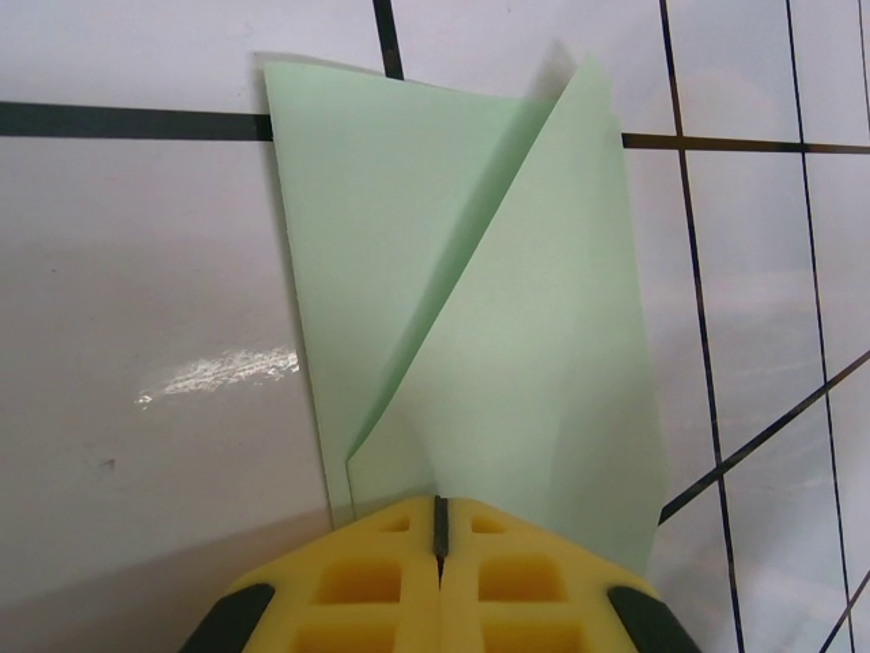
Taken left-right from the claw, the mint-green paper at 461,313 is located 0.4cm right.
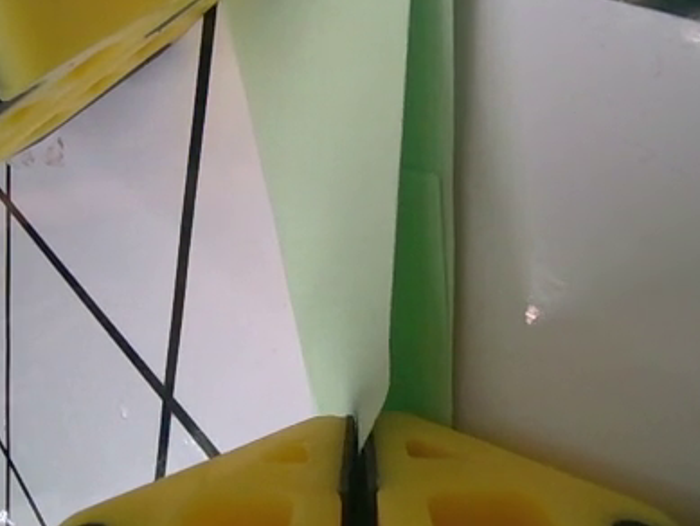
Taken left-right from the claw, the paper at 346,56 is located 0.2cm left.
